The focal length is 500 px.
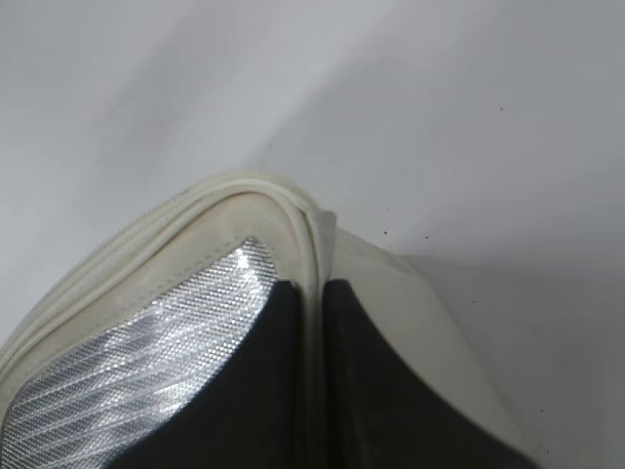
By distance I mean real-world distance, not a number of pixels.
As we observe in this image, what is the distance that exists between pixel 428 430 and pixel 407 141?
0.606 ft

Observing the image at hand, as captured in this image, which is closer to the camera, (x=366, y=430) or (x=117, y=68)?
(x=366, y=430)

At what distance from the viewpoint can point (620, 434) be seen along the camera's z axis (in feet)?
0.56

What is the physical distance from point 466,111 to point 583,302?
0.304ft

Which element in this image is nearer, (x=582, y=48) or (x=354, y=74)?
(x=582, y=48)

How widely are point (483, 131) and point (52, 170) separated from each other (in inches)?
12.45

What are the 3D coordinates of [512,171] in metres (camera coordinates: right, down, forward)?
(0.082, -0.026, 0.206)

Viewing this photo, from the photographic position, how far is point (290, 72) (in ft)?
0.92

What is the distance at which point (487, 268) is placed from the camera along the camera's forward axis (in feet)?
0.67

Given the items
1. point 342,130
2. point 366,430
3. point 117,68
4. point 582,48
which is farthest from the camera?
point 117,68

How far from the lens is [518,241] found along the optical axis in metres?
0.20

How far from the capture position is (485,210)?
20.9 cm

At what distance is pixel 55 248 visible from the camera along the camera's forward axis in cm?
35.9

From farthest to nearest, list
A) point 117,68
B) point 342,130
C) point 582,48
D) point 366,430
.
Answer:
point 117,68, point 342,130, point 582,48, point 366,430

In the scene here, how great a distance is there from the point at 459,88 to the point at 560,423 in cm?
14.2

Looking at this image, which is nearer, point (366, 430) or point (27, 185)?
point (366, 430)

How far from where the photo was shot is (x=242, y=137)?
289 millimetres

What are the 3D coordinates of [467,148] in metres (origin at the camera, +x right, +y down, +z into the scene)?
(0.068, -0.038, 0.218)

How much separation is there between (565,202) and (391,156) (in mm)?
78

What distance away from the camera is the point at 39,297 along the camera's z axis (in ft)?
1.18

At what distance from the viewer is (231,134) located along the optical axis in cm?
29.4

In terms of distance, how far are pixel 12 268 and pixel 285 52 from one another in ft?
0.87

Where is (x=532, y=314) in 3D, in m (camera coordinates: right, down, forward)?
(0.083, 0.030, 0.192)
